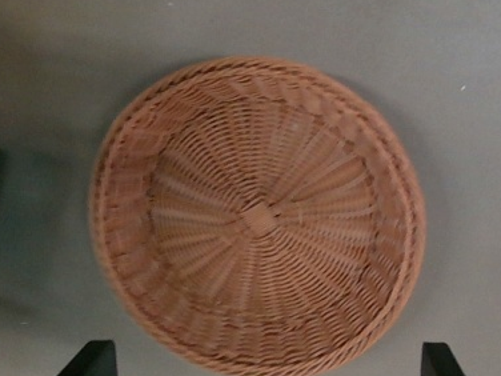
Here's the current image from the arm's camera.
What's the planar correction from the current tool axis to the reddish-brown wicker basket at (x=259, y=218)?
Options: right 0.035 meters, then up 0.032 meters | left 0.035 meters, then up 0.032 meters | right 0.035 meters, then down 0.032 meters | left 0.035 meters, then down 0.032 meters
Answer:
left 0.035 meters, then down 0.032 meters
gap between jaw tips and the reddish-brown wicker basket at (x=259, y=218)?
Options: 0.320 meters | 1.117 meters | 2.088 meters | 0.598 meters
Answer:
0.320 meters
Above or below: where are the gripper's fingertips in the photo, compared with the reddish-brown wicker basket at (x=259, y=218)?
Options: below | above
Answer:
below
